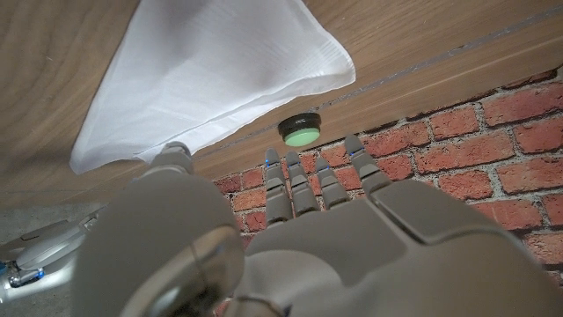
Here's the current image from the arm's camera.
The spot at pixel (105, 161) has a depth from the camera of 36.4 cm.
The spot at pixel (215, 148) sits 43.4 cm from the camera.
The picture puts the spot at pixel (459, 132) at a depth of 47.2 cm.
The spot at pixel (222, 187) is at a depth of 76.9 cm.
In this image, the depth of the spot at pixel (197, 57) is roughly 18.1 cm.
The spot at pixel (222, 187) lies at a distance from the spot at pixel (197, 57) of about 63.0 cm.
